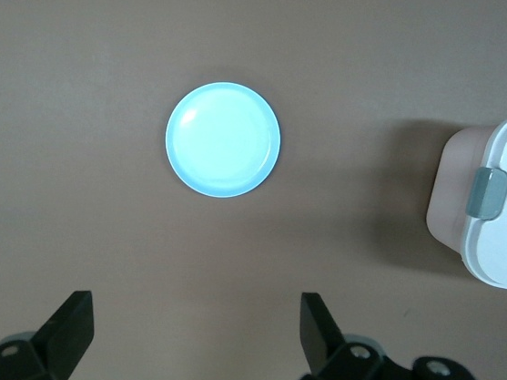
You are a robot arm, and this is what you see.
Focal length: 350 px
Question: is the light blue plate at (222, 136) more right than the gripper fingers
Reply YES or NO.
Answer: YES

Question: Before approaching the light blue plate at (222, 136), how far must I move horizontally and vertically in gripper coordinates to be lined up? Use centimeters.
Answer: right by 1.6, then up by 9.5

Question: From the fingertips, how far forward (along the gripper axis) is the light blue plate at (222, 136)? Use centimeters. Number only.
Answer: 43.3

